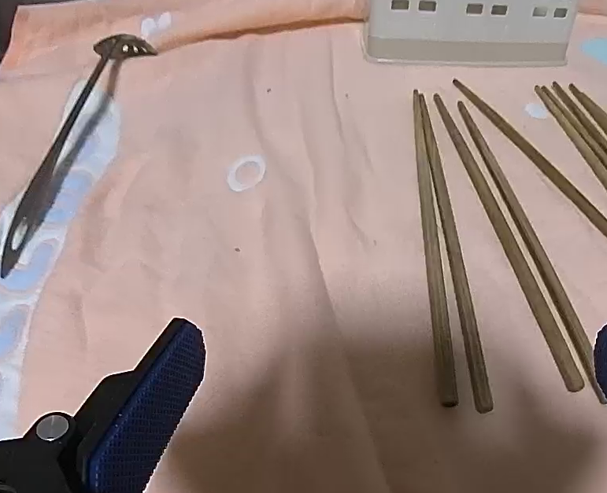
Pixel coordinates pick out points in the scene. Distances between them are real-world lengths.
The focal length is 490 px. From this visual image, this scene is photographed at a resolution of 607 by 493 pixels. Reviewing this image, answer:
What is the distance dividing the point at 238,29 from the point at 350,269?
0.935 ft

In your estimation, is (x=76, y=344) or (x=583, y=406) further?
(x=76, y=344)

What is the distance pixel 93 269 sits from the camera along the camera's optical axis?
9.75 inches

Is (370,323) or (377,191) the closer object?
(370,323)

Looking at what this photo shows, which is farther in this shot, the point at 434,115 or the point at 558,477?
the point at 434,115

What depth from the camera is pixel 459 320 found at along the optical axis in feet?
0.710

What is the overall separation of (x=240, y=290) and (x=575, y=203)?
0.199 metres

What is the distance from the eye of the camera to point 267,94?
35.0 cm

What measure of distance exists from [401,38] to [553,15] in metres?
0.137

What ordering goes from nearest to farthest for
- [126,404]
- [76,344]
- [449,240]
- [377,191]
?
[126,404] → [76,344] → [449,240] → [377,191]

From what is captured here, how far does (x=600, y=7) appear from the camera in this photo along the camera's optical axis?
0.433 meters

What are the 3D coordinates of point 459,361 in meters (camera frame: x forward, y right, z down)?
(0.202, 0.067, 0.052)

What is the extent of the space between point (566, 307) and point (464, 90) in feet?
0.659

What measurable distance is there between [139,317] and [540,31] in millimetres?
375

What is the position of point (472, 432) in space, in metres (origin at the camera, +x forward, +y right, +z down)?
(0.180, 0.065, 0.078)

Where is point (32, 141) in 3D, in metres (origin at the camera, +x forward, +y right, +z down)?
(0.317, -0.207, -0.069)

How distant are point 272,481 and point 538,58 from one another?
39.2cm

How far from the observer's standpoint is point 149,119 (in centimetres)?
33.9

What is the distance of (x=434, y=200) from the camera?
26.8 centimetres

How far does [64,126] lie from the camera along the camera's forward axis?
310 millimetres

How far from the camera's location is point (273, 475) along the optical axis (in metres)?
0.175

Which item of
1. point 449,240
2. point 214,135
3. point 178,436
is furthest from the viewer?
point 214,135

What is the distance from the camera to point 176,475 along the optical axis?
0.578 feet
